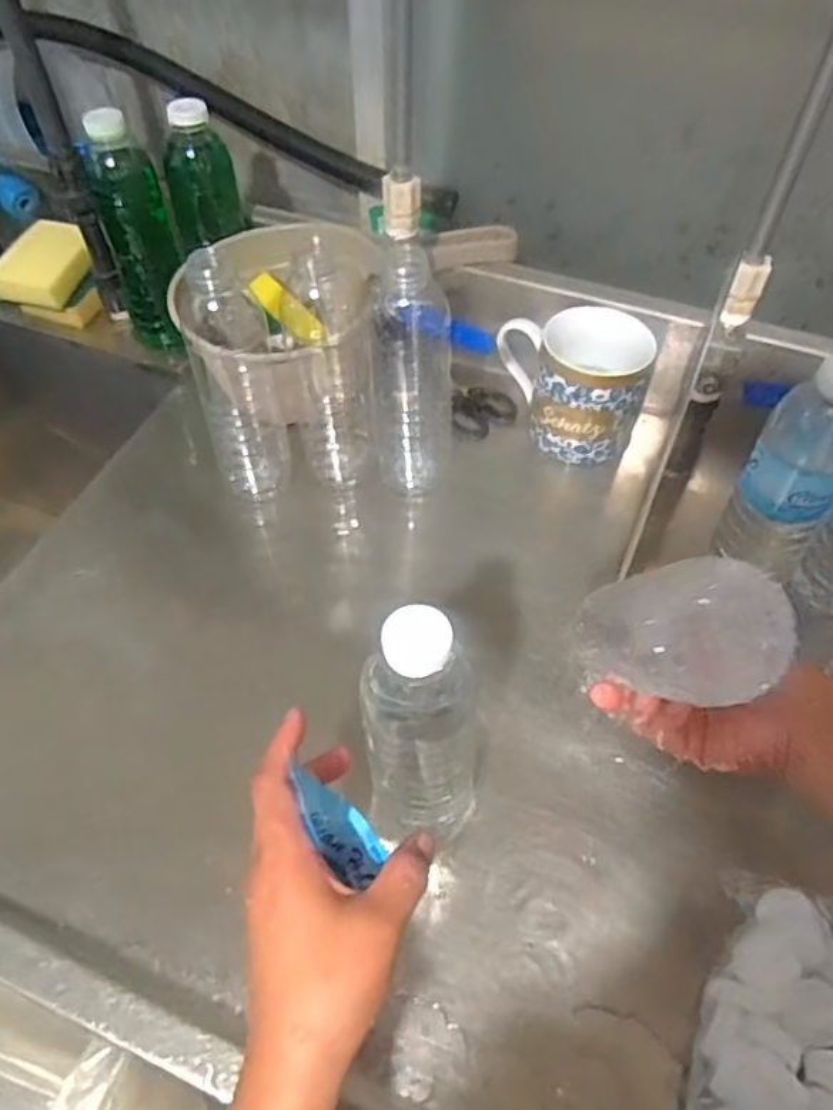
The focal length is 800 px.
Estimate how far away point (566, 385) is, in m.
0.63
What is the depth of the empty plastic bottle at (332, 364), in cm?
62.7
